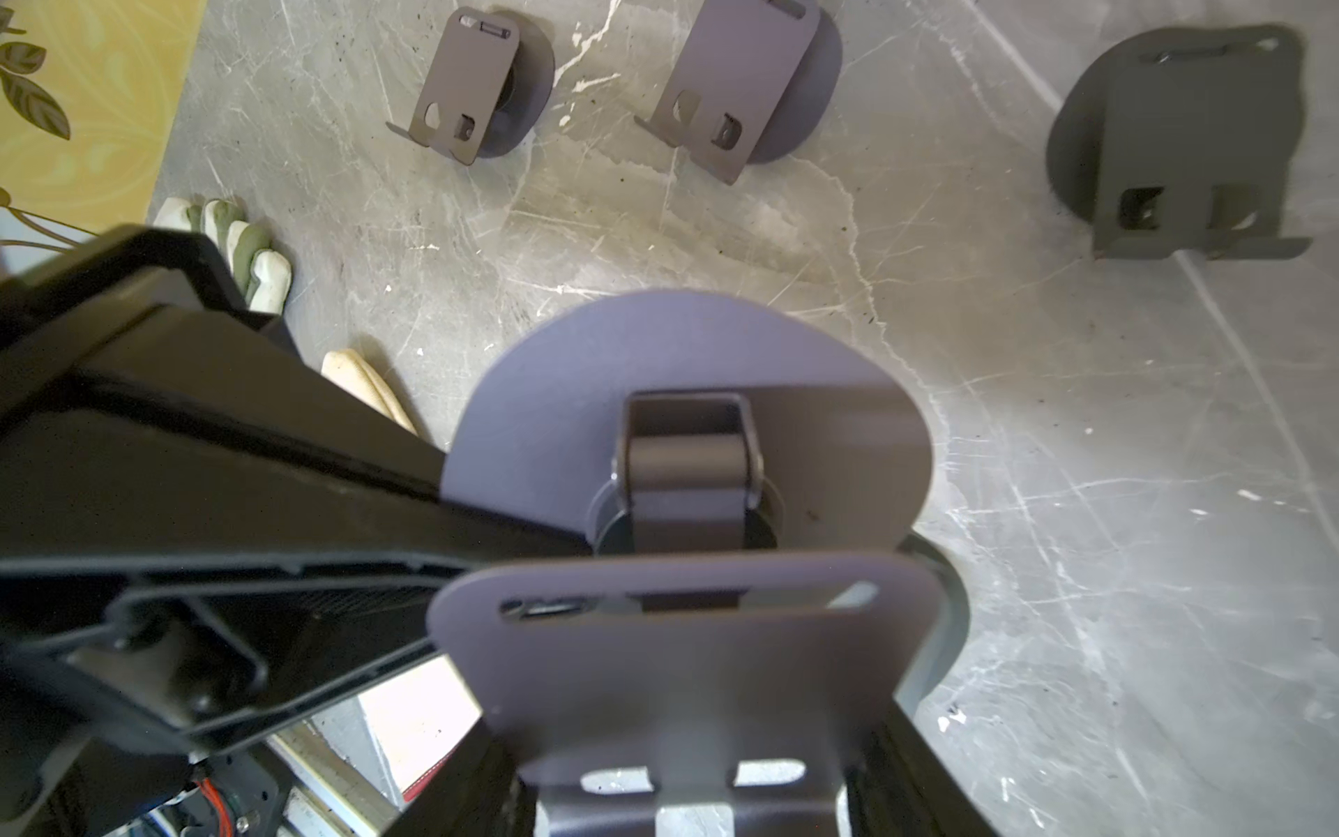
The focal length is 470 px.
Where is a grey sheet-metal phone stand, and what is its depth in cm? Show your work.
Position in the image: (490, 74)
Opposite edges: (433, 59), (537, 119)
Span in the image = √((537 − 433)² + (119 − 59)²) = 120 px
Real span ≈ 7.0 cm
Distance from the camera = focal length × real span / span in the image = 470 × 7.0 / 120 = 27.4 cm
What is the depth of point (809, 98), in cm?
24.1
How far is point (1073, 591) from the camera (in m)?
0.203
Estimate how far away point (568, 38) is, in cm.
28.3
